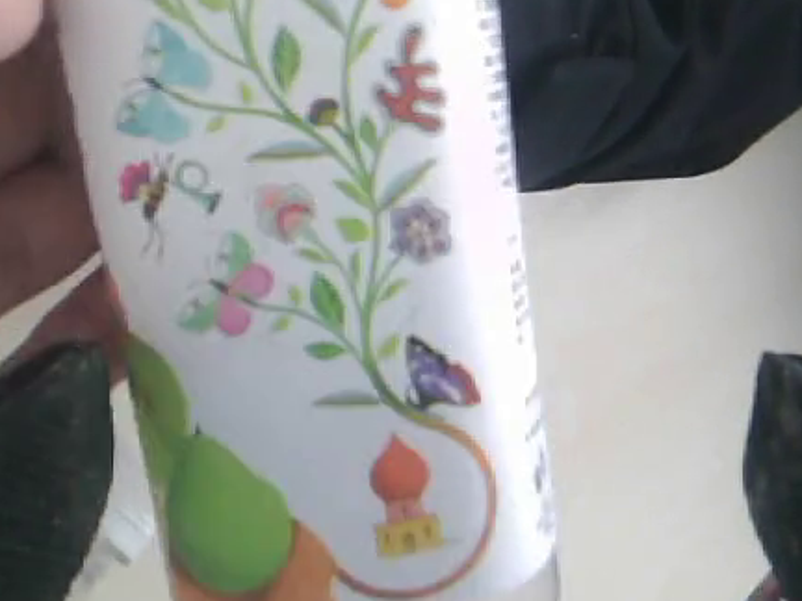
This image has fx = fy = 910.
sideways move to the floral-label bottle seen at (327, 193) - left: 0.6 inches
